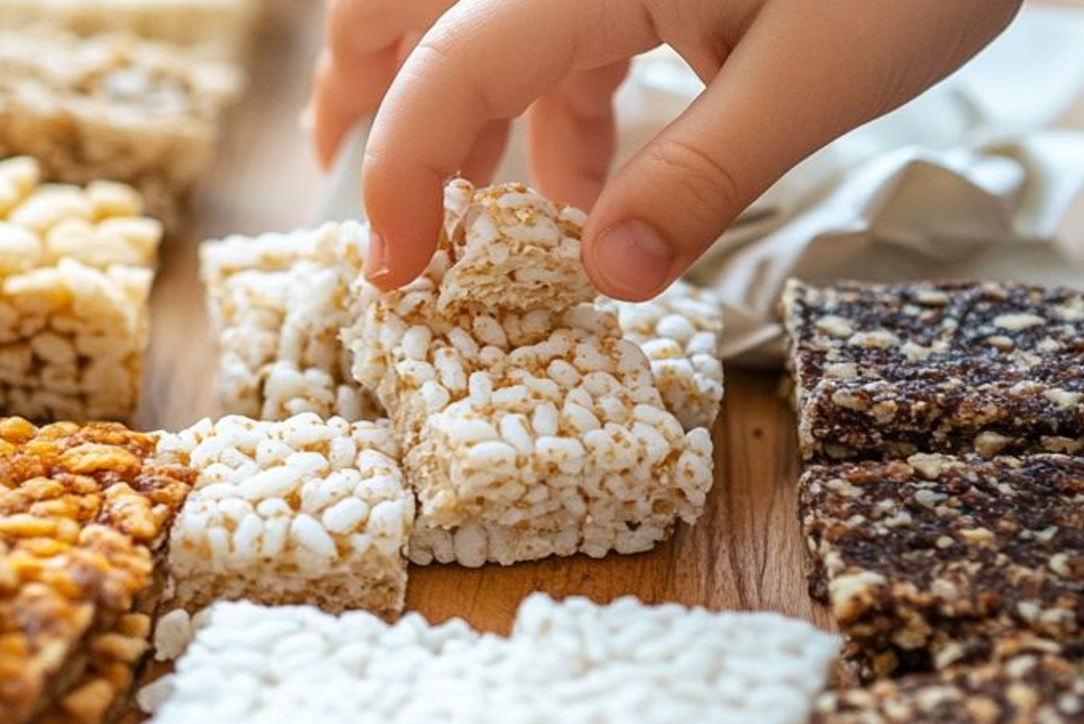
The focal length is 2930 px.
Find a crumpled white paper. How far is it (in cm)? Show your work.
Pixel: (861, 182)
Endpoints: (360, 128), (1073, 194)
Apparent span = √((1073 − 360)² + (194 − 128)²) = 716 px
Physical span ≈ 10.4 cm
Distance = focal length × physical span / apparent span = 2930 × 10.4 / 716 = 42.6 cm
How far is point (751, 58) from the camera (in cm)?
34.9
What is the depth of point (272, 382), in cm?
38.3
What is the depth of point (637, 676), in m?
0.334
